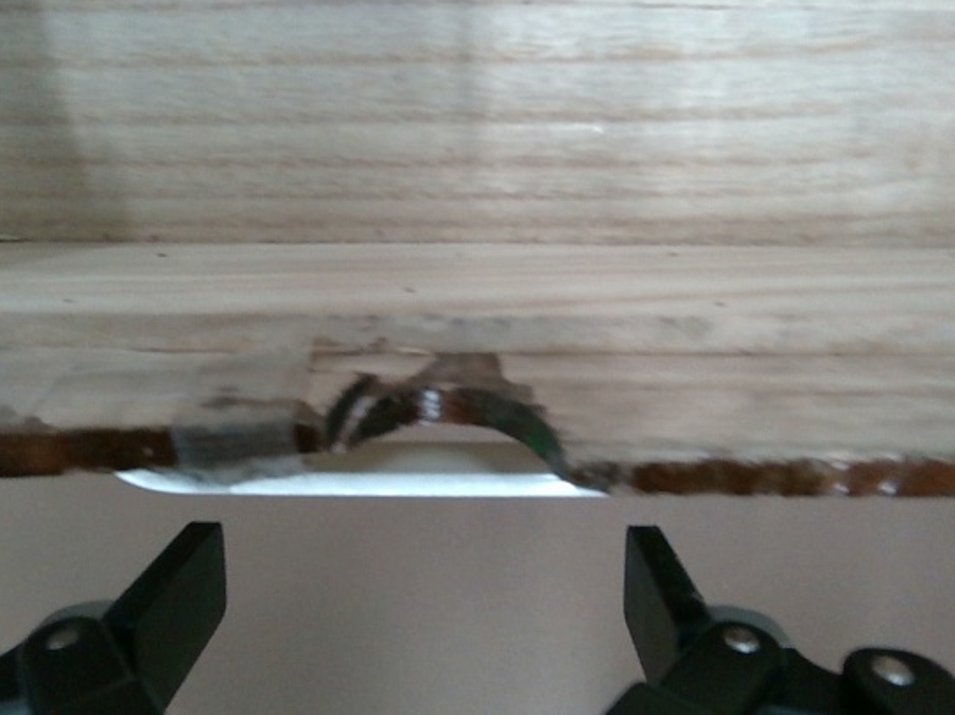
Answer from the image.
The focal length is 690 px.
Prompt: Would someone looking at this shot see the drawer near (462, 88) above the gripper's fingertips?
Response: yes

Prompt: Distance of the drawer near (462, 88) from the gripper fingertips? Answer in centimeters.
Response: 11.2 centimeters

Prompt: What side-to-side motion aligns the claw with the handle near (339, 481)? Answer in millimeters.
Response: 15 millimeters to the left

